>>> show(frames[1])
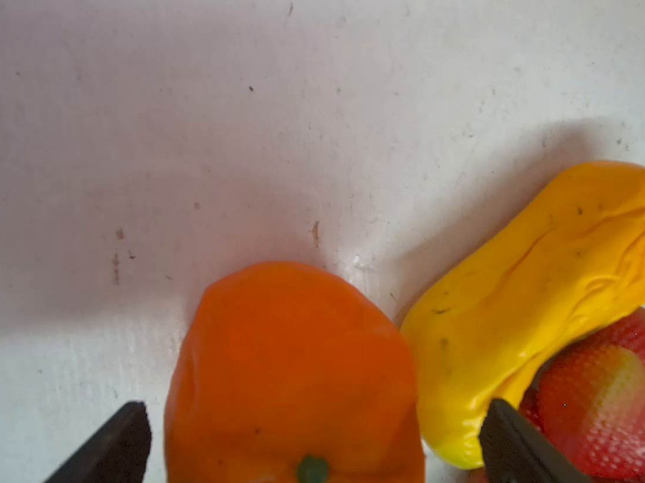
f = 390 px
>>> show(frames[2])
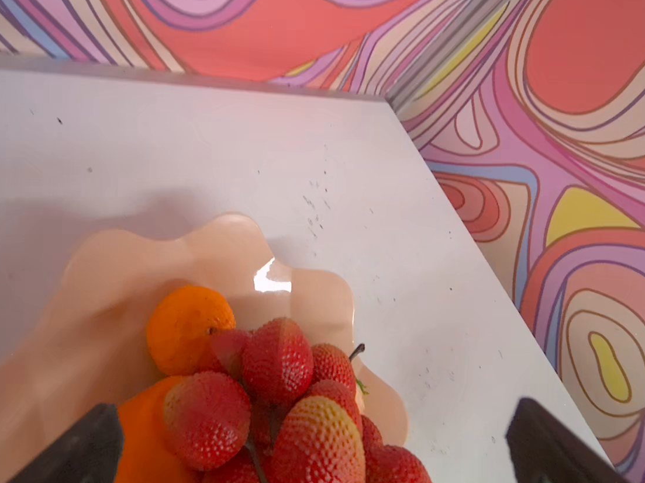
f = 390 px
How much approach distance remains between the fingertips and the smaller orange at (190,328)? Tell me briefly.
5.0 inches ahead.
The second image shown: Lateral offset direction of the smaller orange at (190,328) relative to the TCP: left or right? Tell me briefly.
Confirmed: left.
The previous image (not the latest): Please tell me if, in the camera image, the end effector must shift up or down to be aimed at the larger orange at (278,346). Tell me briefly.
Looks like up.
